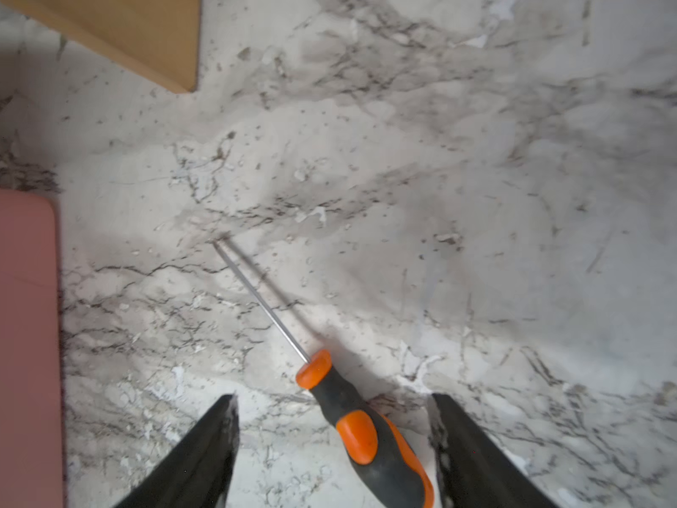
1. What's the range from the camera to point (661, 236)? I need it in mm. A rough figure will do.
The picture puts point (661, 236) at a depth of 121 mm.
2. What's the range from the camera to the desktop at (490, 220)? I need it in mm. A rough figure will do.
The picture puts the desktop at (490, 220) at a depth of 127 mm.
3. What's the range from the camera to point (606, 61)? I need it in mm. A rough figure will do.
The picture puts point (606, 61) at a depth of 116 mm.
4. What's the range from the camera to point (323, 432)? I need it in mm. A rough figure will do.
The picture puts point (323, 432) at a depth of 147 mm.
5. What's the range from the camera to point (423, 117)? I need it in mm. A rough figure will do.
The picture puts point (423, 117) at a depth of 126 mm.
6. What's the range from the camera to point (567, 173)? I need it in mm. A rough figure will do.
The picture puts point (567, 173) at a depth of 122 mm.
